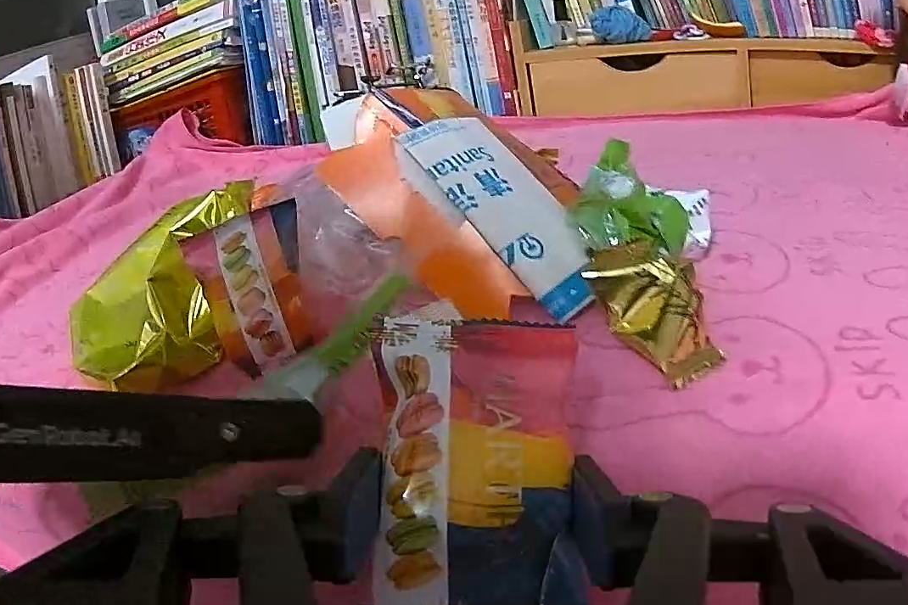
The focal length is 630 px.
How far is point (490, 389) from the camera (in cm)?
13.9
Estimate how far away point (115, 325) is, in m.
0.30
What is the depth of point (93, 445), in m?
0.11
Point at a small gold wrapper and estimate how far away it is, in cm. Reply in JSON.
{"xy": [648, 294], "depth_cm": 24.0}
